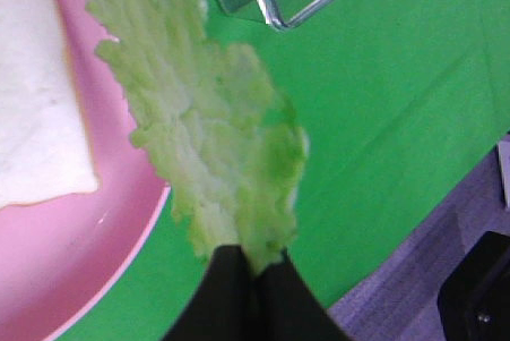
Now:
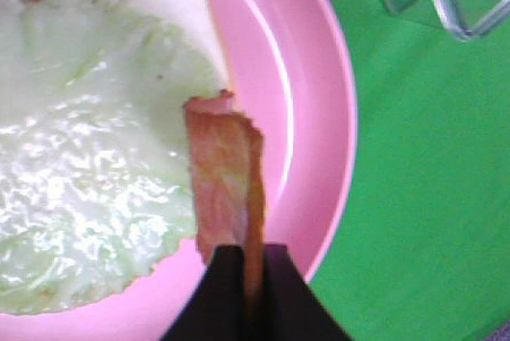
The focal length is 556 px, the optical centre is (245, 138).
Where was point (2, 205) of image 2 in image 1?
out of view
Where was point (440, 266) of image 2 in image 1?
hidden
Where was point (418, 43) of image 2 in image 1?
[250, 41]
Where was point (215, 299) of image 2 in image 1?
on the gripper
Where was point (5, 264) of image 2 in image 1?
out of view
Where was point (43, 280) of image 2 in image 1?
out of view
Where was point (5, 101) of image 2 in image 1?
out of view
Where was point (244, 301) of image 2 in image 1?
on the gripper
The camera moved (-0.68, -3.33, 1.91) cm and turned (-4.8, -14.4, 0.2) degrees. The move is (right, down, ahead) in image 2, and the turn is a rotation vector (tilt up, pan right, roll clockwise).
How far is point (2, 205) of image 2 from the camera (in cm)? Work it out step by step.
Same point in image 1: out of view, so can't triangulate
Depth ≈ 18.3 cm
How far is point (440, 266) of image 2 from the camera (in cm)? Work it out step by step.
Same point in image 1: hidden, so can't triangulate
Depth ≈ 32.1 cm
